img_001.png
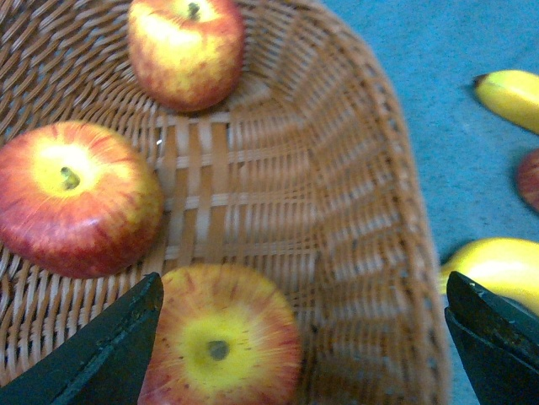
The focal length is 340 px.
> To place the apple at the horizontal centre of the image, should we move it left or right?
right
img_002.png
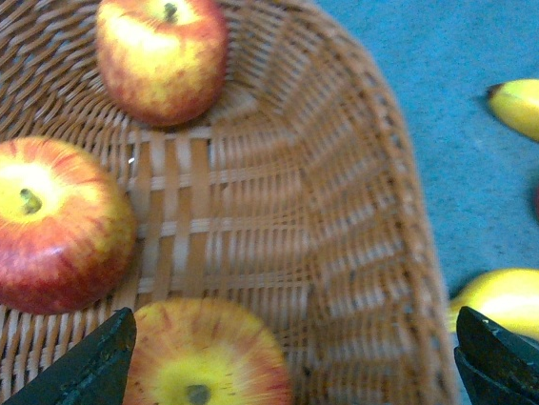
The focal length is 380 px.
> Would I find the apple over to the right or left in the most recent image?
left
